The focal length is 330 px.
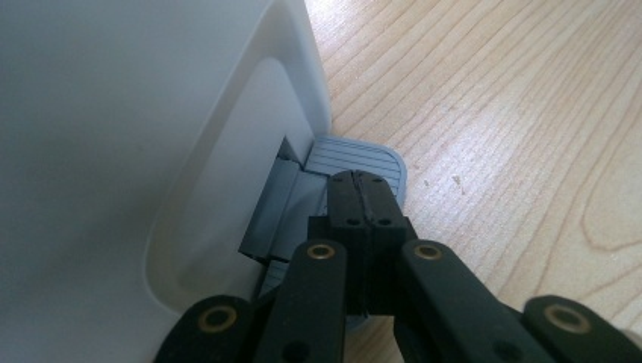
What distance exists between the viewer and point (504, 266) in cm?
10.7

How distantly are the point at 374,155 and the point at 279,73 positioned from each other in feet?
0.161

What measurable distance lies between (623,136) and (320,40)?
0.134m

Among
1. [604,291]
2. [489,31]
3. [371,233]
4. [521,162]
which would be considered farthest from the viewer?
[489,31]

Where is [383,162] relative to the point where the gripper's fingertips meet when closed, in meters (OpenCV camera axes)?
(0.014, -0.015, 0.011)

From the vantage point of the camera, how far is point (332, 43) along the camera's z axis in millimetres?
166

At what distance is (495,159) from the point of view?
123 mm

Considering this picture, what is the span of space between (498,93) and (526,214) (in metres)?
0.053

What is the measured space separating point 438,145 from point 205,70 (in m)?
0.097

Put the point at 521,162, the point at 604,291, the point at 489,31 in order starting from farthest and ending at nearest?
the point at 489,31 → the point at 521,162 → the point at 604,291

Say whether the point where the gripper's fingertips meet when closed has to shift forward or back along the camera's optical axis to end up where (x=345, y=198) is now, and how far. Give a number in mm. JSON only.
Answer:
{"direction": "back", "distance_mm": 25}

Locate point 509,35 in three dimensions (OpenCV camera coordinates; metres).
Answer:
(0.085, -0.066, 0.146)

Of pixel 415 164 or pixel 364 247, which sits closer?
pixel 364 247

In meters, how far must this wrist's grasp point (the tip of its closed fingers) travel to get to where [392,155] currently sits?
0.028

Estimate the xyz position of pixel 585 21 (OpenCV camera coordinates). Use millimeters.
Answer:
(114, -69, 141)

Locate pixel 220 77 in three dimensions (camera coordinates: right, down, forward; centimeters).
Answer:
(-2.0, -2.1, 6.6)

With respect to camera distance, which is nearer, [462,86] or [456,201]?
[456,201]

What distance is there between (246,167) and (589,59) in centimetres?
14.4

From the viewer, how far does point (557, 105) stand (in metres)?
0.127

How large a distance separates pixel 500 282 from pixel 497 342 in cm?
6.8

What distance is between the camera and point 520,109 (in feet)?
0.426

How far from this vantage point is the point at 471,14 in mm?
156

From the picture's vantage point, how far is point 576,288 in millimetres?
100

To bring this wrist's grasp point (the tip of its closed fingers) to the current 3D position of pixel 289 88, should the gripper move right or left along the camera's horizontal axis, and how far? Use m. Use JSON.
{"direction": "left", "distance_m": 0.019}

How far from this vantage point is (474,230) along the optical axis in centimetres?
11.4

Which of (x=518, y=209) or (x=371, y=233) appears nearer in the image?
(x=371, y=233)

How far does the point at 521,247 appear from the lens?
10.8cm
